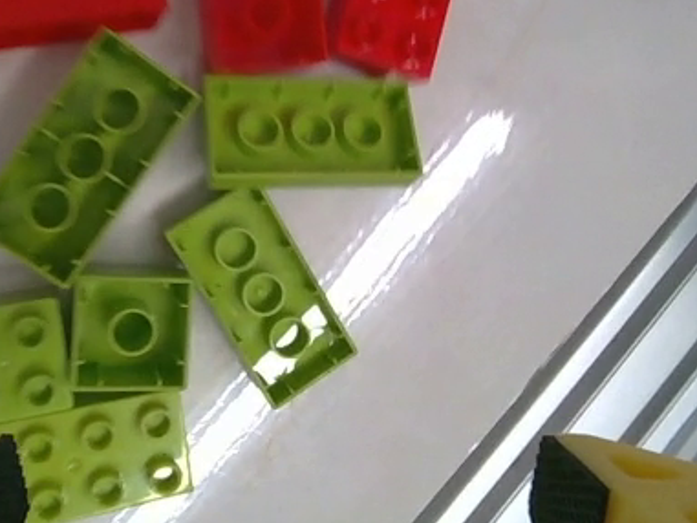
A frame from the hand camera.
**If this image were shown on a transparent display and viewed from its front, is the long green brick @ (48, 209) to the right or left of the lime green brick @ (280, 130)?
A: left B: right**
A

**Does nudging the lime green brick @ (280, 130) on its left side, as the camera sees it, move it closer or farther, relative to the long green brick @ (48, 209)?
A: closer B: farther**
B

